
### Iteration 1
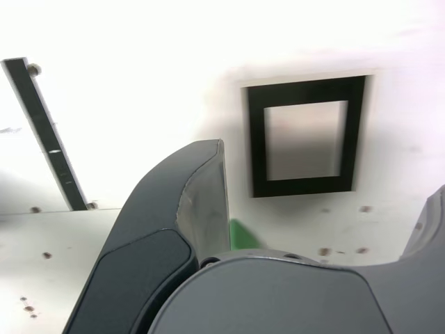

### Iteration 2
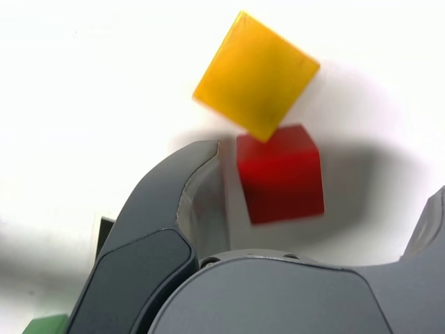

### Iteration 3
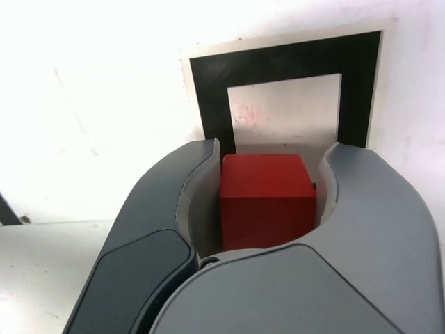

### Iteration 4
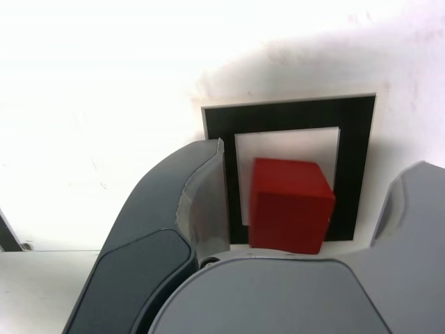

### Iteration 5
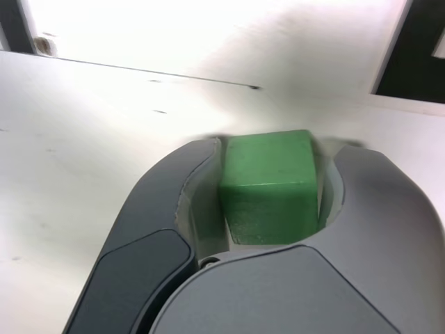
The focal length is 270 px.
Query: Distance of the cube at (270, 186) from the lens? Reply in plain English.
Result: The depth at the cube at (270, 186) is 11.1 cm.
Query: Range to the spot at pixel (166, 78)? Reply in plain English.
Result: The spot at pixel (166, 78) is at a depth of 13.6 cm.
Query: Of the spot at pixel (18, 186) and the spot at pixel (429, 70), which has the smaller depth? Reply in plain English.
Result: Comparing the spot at pixel (18, 186) and the spot at pixel (429, 70), the smaller distance from the camera belongs to the spot at pixel (429, 70).
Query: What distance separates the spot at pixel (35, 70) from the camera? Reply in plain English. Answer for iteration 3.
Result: Seen from the camera, the spot at pixel (35, 70) lies at a depth of 15.7 cm.
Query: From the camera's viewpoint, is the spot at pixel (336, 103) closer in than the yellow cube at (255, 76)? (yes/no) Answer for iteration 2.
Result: No
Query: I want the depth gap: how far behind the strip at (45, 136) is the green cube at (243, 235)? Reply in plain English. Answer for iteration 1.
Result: Taking the strip at (45, 136) as the reference, the green cube at (243, 235) is farther away by 3.9 cm.
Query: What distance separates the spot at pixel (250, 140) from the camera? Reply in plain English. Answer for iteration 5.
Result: From the look of it, the spot at pixel (250, 140) is 13.6 cm from the camera.
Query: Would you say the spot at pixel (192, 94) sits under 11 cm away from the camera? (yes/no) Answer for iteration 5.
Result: No
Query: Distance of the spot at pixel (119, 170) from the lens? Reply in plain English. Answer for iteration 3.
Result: The spot at pixel (119, 170) sits 18.9 cm from the camera.
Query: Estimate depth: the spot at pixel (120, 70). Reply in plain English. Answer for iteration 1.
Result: The spot at pixel (120, 70) lies at roughly 21.5 cm from the camera.
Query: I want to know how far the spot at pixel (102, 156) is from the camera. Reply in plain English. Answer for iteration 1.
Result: The camera sees the spot at pixel (102, 156) at a depth of 25.2 cm.
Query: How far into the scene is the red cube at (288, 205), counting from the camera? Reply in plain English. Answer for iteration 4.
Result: The camera is separated from the red cube at (288, 205) by 14.0 cm.
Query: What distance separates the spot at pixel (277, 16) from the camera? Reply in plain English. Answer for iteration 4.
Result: The depth at the spot at pixel (277, 16) is 13.4 cm.
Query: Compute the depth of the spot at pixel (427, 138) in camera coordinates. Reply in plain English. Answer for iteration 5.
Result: From the look of it, the spot at pixel (427, 138) is 12.8 cm from the camera.
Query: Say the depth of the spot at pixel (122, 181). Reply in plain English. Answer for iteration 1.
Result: Measured from the camera, the spot at pixel (122, 181) is 26.4 cm away.
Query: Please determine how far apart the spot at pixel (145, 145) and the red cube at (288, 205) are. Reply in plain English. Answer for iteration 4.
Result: The distance of the spot at pixel (145, 145) from the red cube at (288, 205) is about 9.6 cm.
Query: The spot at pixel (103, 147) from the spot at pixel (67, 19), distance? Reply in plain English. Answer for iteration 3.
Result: The Euclidean distance from the spot at pixel (103, 147) to the spot at pixel (67, 19) measures 7.6 cm.
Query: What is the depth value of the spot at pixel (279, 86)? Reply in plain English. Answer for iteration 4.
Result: The spot at pixel (279, 86) lies at roughly 15.0 cm from the camera.
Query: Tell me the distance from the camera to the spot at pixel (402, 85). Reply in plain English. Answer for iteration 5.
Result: The z-distance from the camera to the spot at pixel (402, 85) is 11.8 cm.
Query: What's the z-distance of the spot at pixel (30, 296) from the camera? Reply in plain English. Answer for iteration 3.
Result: The spot at pixel (30, 296) lies at roughly 28.5 cm from the camera.
